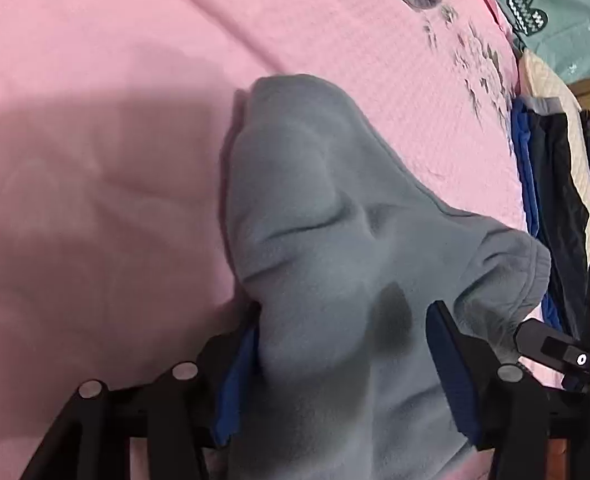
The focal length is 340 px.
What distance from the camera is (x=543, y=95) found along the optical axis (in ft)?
1.660

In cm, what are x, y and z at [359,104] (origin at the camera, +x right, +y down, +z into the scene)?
(3.7, -8.0, 18.7)

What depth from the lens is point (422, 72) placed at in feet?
0.843

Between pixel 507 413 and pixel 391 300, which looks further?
pixel 391 300

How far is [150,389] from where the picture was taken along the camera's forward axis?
0.074 m

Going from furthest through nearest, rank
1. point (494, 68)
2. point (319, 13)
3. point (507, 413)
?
point (494, 68) > point (319, 13) > point (507, 413)

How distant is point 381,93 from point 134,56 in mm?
160

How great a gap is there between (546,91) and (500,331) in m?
0.627

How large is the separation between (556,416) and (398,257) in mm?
88

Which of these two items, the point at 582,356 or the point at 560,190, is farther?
the point at 560,190

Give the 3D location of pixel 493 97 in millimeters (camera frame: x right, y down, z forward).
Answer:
(286, -209, 407)

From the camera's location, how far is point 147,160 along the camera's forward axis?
105 mm

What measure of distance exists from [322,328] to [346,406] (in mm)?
27

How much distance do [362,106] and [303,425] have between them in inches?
6.72

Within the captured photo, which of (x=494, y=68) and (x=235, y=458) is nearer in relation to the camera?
(x=235, y=458)

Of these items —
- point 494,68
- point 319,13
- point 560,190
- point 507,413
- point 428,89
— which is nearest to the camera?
point 507,413

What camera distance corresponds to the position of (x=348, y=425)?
98 millimetres

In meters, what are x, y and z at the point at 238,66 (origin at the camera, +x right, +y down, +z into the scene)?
(-0.027, -0.075, 0.135)

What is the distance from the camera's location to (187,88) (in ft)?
0.389

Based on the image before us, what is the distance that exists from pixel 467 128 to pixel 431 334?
11.20 inches

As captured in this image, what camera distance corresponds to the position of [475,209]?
28.4cm

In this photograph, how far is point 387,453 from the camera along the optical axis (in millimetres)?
118

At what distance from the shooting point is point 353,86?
0.187 metres
